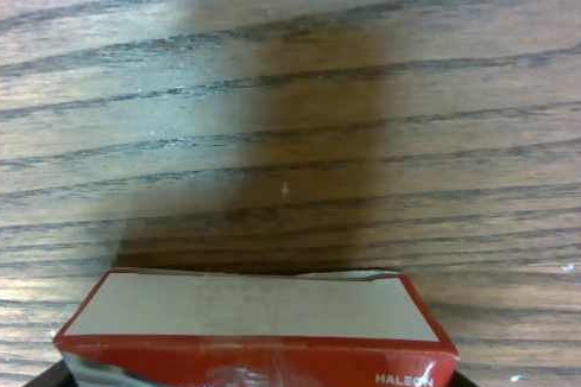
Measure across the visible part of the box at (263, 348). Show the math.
True size ≈ 6.9 cm
Edge pixels: (58, 348), (454, 348)
Size in pixels = 454 − 58 = 396 px
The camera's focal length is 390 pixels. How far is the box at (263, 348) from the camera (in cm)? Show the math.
Distance = focal length × true size / size in pixels = 390 × 6.9 / 396 = 6.8 cm
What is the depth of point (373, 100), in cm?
7.7
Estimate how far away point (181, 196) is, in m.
0.087
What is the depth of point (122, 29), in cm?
7.5
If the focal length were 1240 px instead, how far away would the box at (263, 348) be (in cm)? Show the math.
Distance = focal length × true size / size in pixels = 1240 × 6.9 / 396 = 21.6 cm
